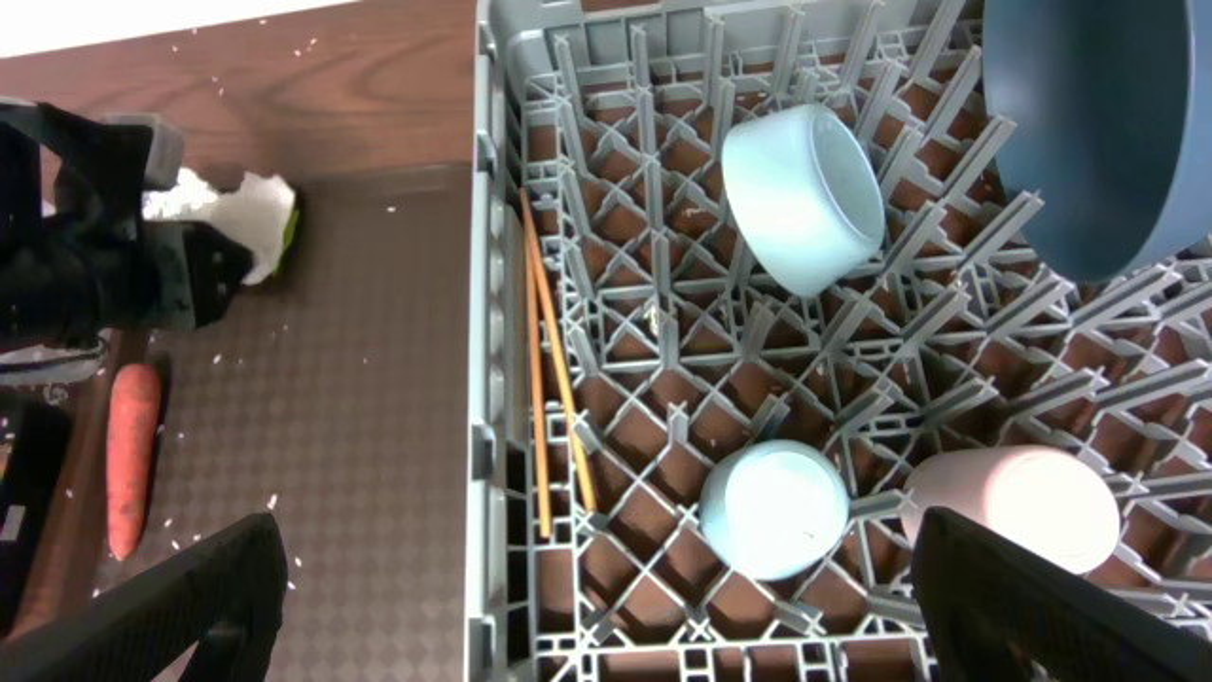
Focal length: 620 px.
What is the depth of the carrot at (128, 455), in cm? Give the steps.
Real span: about 13.4 cm
Edges: (116, 557), (140, 364)
Span in the image = sqrt((140 - 116)^2 + (557 - 364)^2) = 194 px
Depth = focal length * real span / span in the image = 620 * 13.4 / 194 = 42.8 cm
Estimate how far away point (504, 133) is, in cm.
43.1
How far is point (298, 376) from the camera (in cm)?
45.4
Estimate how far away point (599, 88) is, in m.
0.505
